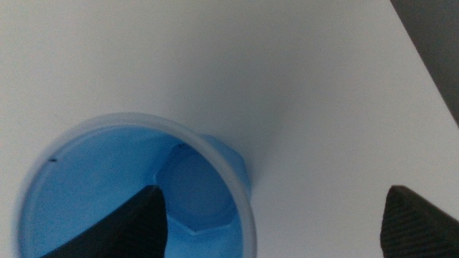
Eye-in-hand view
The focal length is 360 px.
**What lateral offset separates the cup at (94, 174) from the gripper's fingertips?**
6.0 cm left

**in the cam frame, jaws up or down toward the cup at (94, 174)**
up

**Compute the distance along the gripper's forward axis from the finger tips to the cup at (94, 174).**
0.8 cm

